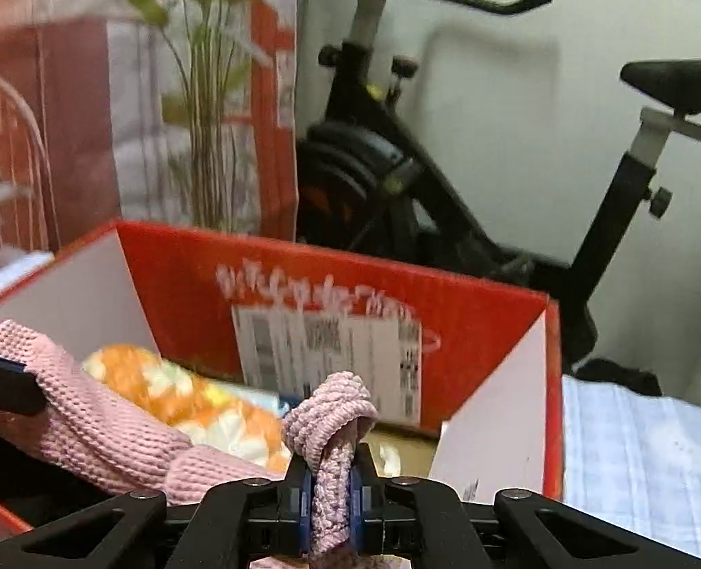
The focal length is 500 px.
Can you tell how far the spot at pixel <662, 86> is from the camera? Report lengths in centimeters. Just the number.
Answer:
64.5
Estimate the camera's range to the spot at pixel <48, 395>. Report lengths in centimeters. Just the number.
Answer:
17.3
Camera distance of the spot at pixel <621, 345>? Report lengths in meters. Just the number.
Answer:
1.104
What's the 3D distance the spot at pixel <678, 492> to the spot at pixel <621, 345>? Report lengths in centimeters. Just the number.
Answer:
90.7
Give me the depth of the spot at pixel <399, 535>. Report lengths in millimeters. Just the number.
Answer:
86
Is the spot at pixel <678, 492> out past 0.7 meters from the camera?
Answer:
no
